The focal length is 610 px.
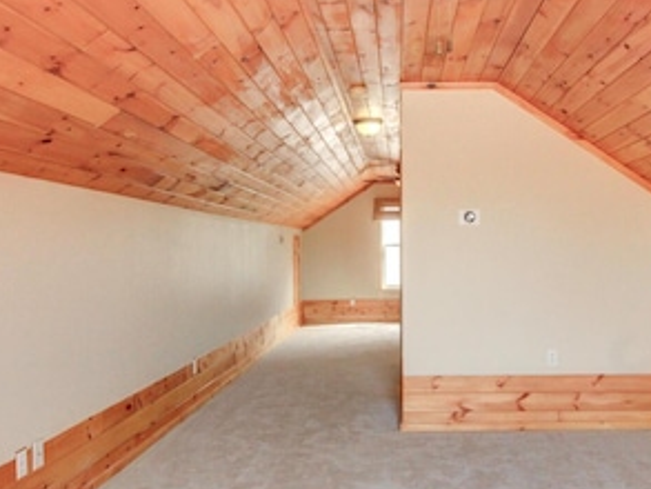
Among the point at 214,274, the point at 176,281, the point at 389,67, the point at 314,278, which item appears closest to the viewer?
the point at 389,67

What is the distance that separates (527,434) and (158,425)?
246 centimetres

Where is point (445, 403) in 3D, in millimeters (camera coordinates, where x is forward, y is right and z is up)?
(4052, 829, -1085)

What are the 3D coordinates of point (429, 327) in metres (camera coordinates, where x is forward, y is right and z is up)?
(4.07, 0.72, -0.57)

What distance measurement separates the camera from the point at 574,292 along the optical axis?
13.1 feet

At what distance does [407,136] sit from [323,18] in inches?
58.9

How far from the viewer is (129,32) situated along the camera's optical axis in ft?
6.83

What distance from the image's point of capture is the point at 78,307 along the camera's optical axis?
3300 mm

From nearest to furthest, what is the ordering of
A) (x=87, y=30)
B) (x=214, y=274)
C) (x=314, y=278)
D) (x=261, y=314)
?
(x=87, y=30) < (x=214, y=274) < (x=261, y=314) < (x=314, y=278)

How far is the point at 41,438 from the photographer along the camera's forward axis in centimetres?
289

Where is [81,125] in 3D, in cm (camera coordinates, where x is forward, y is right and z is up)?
(260, -95, 47)

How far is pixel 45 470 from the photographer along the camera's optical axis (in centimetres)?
288

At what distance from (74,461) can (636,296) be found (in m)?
3.50

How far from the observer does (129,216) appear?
155 inches

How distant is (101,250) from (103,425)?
0.96 metres

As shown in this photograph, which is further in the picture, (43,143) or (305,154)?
(305,154)

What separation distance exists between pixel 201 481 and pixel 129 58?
2.21m

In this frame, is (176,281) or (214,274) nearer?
(176,281)

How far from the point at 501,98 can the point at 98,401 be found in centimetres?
305

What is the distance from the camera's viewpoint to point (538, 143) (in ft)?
13.1

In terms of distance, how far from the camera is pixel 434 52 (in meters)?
3.34

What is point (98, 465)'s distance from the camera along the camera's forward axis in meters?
3.37
